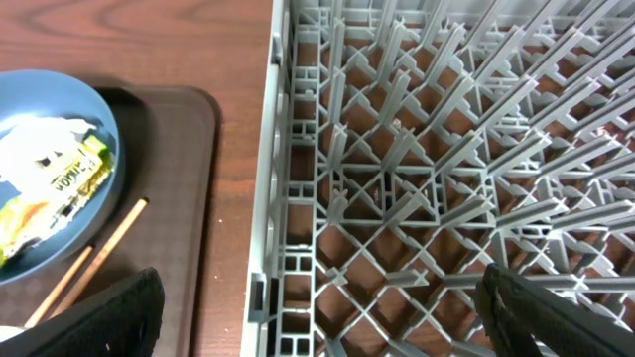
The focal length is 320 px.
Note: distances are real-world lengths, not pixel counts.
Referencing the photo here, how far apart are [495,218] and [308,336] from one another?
201 mm

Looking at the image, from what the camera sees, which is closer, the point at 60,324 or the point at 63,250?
the point at 60,324

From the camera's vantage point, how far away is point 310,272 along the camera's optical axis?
28.2cm

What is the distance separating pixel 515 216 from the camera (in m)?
0.273

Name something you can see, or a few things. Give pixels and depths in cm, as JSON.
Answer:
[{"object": "plate", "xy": [107, 127], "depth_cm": 30.3}, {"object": "brown tray", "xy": [179, 198], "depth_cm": 31.6}, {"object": "chopstick", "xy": [96, 260], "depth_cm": 29.4}]

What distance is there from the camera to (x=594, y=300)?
0.946 ft

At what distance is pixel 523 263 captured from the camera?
29.1cm

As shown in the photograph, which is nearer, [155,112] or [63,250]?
[63,250]

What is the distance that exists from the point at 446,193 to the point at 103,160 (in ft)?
1.078

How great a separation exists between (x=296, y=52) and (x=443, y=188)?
0.216 meters

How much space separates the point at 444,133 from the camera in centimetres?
33.3

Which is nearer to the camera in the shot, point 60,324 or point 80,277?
point 60,324

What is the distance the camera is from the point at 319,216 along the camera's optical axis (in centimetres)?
30.5

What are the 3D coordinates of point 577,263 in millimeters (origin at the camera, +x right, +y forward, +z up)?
(243, 294, -80)

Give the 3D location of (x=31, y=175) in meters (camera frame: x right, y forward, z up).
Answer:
(-0.259, 0.291, 0.002)

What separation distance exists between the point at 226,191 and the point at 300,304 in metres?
0.129

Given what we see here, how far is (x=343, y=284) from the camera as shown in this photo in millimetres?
292

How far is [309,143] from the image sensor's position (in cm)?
32.7
